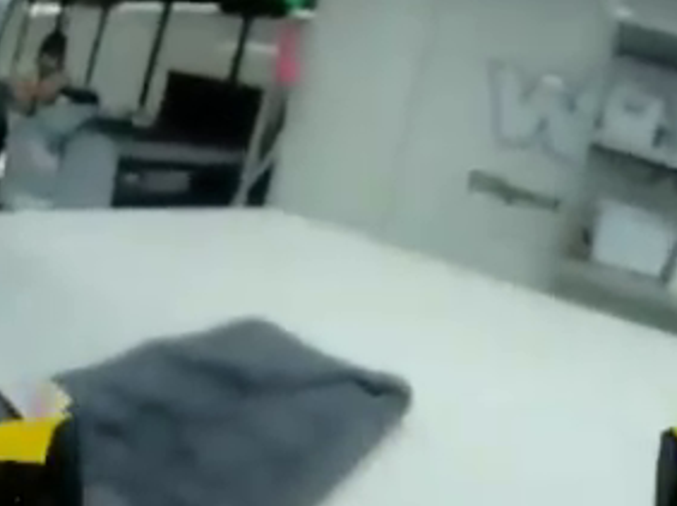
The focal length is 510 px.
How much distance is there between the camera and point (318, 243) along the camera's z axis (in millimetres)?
1081

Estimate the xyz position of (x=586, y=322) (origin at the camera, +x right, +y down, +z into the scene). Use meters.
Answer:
(0.486, 0.147, 0.915)

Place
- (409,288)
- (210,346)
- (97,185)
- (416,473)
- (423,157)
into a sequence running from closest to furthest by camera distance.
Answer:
(416,473) < (210,346) < (409,288) < (97,185) < (423,157)

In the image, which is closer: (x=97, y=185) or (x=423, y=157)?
(x=97, y=185)

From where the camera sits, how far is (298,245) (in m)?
1.018

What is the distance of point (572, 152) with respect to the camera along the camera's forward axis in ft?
8.195

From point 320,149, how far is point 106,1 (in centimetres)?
356.0

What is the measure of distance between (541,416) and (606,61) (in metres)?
2.571

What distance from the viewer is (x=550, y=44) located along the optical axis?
2.495 meters

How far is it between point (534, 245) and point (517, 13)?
133.7cm

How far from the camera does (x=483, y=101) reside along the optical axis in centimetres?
267.9

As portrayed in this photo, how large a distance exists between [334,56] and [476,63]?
34.96 inches

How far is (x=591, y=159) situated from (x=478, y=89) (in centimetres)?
74.7

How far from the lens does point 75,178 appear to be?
232.7cm

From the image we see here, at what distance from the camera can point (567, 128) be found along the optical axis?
240.5cm

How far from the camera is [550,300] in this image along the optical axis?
3.389ft

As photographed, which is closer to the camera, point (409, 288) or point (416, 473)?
point (416, 473)

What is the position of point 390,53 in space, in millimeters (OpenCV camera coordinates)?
(307, -1186, 2865)

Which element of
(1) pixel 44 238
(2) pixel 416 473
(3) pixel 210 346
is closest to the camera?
(2) pixel 416 473

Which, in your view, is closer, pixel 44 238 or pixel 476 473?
pixel 476 473

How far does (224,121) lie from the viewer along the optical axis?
3471 millimetres

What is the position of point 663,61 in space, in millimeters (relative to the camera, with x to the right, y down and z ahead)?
(1734, -981, 2162)

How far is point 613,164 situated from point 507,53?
33.84 inches
